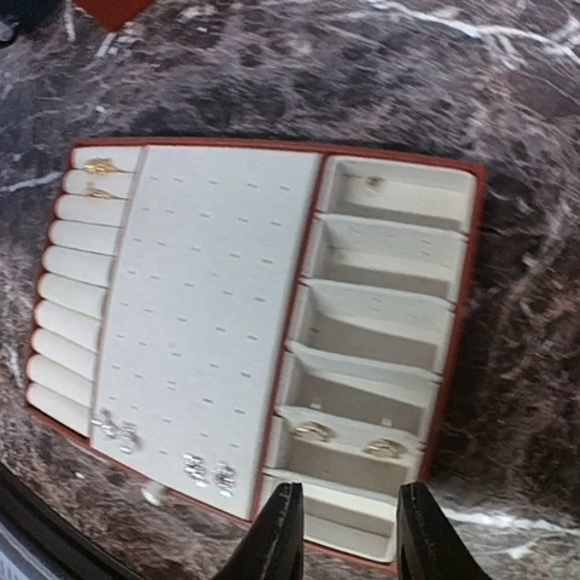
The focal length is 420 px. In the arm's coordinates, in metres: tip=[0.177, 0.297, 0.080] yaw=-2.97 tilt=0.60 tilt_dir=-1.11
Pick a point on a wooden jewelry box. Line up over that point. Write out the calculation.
Wooden jewelry box: pixel (251, 301)
Going straight down, the gripper lands at: (377, 452)
Offset right in the image ~ -0.046 m
Offset up in the image ~ 0.056 m
Image right, in the arm's axes = (cos(yaw), sin(yaw)) = (cos(-2.97), sin(-2.97)) = (-0.985, -0.171)
Image up, in the arm's axes = (-sin(yaw), cos(yaw)) = (0.171, -0.985)
Move = offset right * image right + offset up * image up = -0.046 * (-0.985, -0.171) + 0.056 * (0.171, -0.985) = (0.055, -0.047) m
Goal = tip + move = (0.177, 0.297) + (0.055, -0.047) = (0.232, 0.250) m
Distance to move = sqrt(0.055**2 + (-0.047)**2) = 0.072 m
Lined up to begin with (within 0.02 m)? 0.072 >= 0.02, so no
